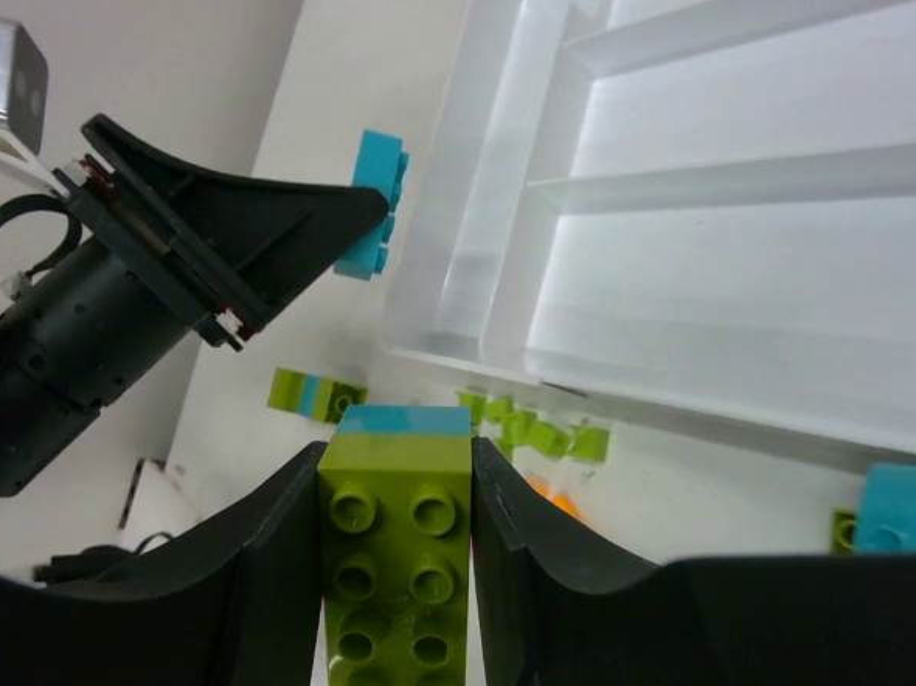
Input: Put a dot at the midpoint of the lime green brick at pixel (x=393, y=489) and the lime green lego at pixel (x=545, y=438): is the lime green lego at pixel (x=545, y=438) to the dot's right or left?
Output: Right.
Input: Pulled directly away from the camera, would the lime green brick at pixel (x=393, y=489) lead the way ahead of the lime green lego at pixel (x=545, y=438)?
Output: No.
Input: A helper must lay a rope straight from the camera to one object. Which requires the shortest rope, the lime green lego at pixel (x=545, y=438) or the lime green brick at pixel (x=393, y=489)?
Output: The lime green brick.
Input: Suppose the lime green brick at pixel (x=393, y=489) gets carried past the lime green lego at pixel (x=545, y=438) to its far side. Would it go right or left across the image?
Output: Right.
